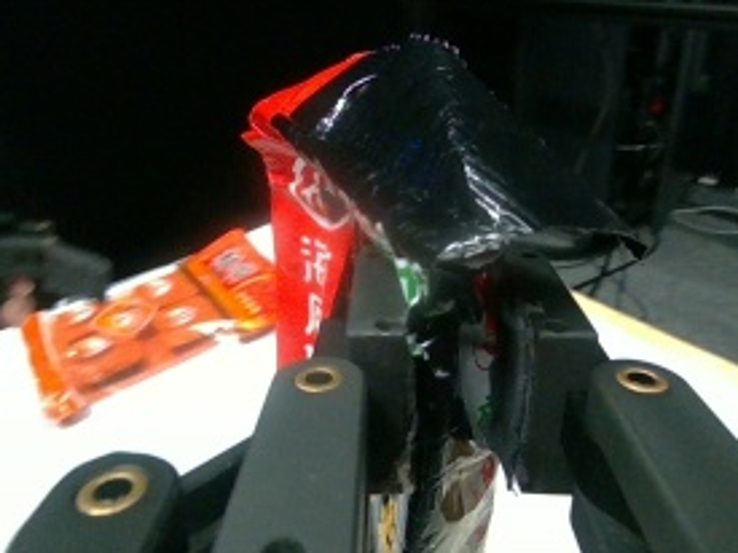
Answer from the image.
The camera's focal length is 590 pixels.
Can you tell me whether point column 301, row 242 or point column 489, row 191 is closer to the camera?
point column 489, row 191
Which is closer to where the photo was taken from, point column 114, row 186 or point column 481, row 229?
point column 481, row 229
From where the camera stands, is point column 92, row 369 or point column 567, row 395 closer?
point column 567, row 395
